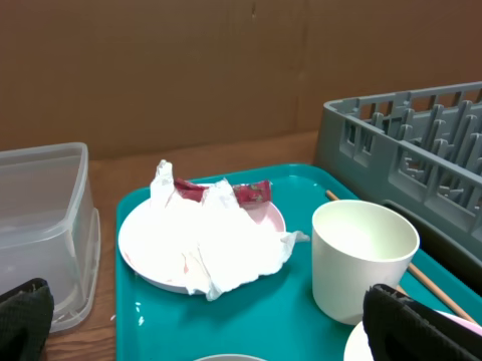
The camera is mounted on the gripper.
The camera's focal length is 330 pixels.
In this photo, the way the red wrapper at (252,194) must go, left or right, to reach the round white plate at (156,264) is left.
For horizontal centring in the image, the dish rack at (382,150) has to move to the left.
